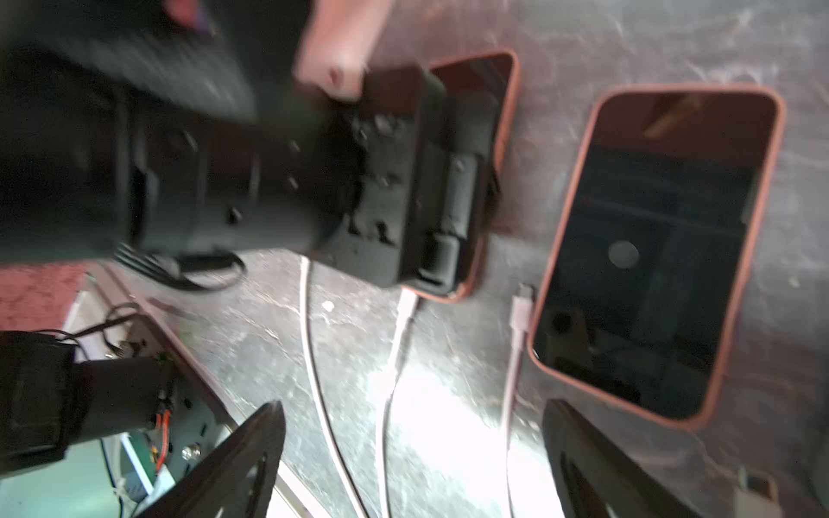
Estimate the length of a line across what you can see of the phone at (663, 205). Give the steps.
True size ≈ 15.1 cm
Edge pixels: (613, 402), (694, 85)
Apparent size = √((694 - 613)² + (402 - 85)²) = 327 px
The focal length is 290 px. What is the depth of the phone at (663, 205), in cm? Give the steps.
Depth = focal length · true size / apparent size = 290 · 15.1 / 327 = 13.4 cm
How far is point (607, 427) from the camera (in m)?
0.142
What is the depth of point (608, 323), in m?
0.142
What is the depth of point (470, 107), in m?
0.105
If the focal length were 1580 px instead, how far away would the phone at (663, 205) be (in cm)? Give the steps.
Depth = focal length · true size / apparent size = 1580 · 15.1 / 327 = 73.0 cm
